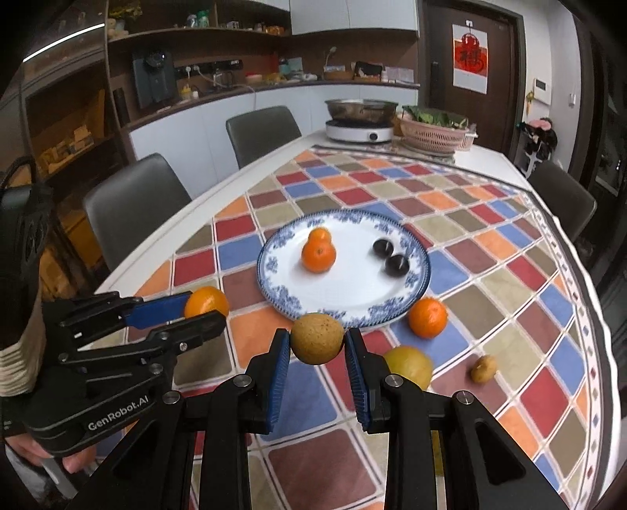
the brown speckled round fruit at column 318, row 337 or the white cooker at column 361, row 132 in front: The brown speckled round fruit
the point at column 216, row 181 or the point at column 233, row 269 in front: The point at column 233, row 269
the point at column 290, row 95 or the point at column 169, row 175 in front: The point at column 169, row 175
